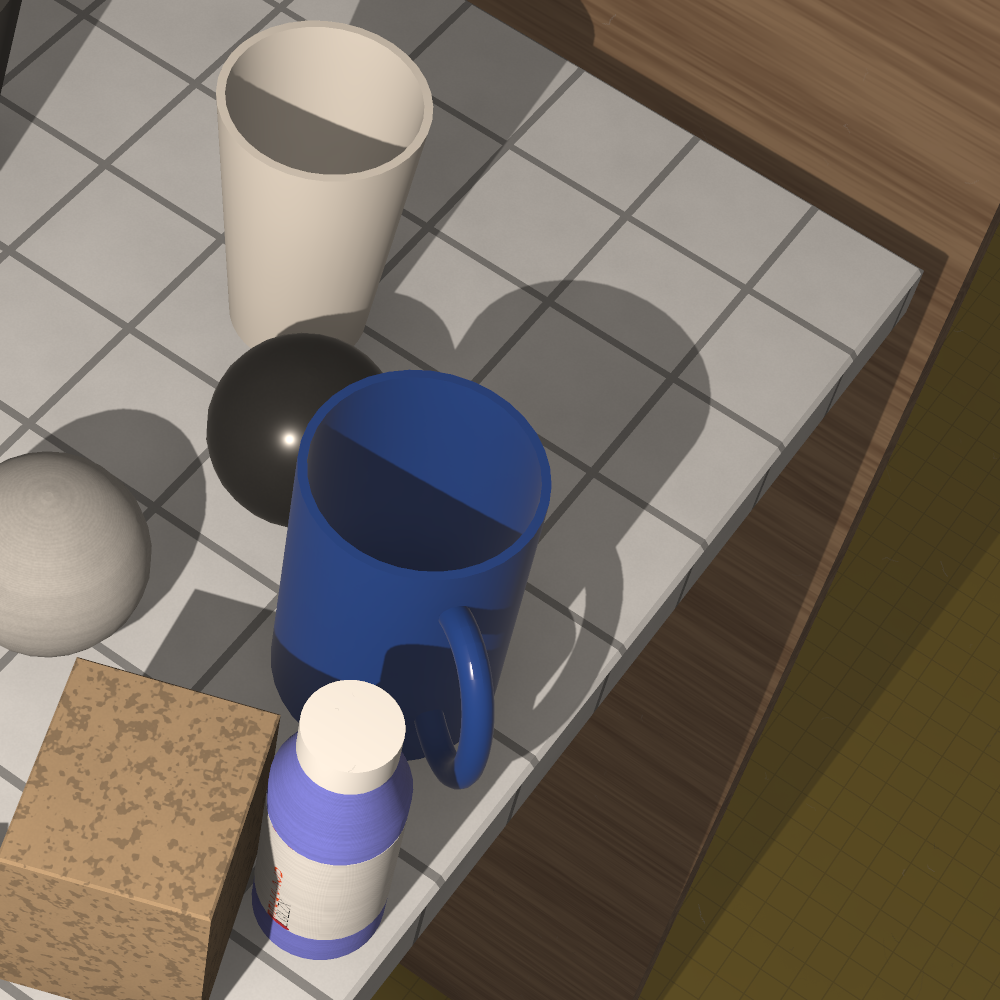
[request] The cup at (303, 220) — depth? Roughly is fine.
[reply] Approximately 0.85 m.
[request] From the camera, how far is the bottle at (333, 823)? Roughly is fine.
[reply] Somewhere near 0.73 m.
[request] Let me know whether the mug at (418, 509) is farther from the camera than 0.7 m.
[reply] Yep.
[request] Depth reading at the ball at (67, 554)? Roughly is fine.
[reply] Its depth is about 0.80 m.
